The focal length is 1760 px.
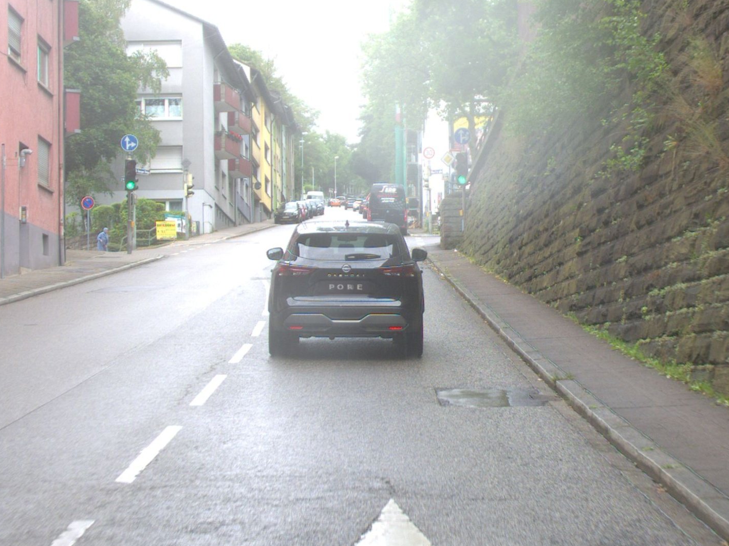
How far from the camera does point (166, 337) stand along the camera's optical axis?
23.3 meters

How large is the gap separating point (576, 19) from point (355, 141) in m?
10.5

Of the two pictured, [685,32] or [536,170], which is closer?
[685,32]

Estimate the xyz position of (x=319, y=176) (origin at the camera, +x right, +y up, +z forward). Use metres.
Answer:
(-0.50, 1.08, 19.72)

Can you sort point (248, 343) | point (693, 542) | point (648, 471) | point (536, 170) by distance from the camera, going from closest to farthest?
point (693, 542) → point (648, 471) → point (248, 343) → point (536, 170)

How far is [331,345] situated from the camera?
1971 cm

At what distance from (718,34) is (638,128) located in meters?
4.07

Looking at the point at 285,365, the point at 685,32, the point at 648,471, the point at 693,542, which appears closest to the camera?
the point at 693,542

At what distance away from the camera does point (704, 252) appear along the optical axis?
17131mm

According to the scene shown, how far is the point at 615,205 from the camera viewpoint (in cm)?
2434

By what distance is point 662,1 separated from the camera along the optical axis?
77.7 ft

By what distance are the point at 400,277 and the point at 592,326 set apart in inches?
202

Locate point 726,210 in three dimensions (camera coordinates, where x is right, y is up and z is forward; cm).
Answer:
(341, 59, 1657)

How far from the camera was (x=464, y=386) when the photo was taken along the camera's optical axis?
1738 cm

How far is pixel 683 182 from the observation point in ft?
62.8

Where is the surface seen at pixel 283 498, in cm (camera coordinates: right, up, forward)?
(-48, -131, 1031)

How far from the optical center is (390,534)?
356 inches

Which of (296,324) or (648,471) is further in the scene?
(296,324)

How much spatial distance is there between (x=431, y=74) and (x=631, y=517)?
188 ft

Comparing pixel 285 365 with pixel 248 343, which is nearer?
pixel 285 365

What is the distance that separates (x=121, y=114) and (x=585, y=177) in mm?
42235

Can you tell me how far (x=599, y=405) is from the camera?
15.0m

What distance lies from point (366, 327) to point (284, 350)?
962 mm
